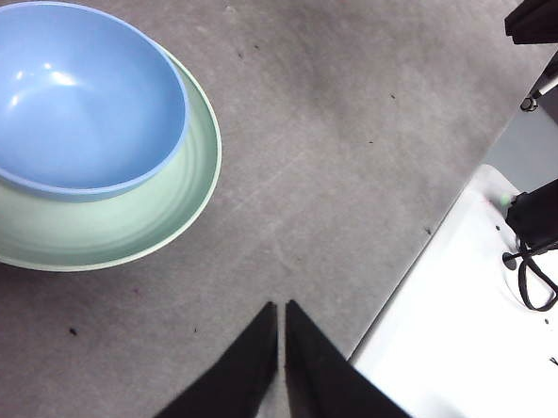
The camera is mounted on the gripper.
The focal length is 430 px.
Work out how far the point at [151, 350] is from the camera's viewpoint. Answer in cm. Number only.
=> 27.5
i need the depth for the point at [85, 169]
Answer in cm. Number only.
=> 29.5
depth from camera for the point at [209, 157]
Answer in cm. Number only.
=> 31.6
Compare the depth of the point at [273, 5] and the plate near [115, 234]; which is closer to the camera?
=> plate near [115, 234]
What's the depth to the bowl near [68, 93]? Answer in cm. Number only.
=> 30.7
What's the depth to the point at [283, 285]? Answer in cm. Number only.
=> 33.3
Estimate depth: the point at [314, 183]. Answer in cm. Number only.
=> 38.6
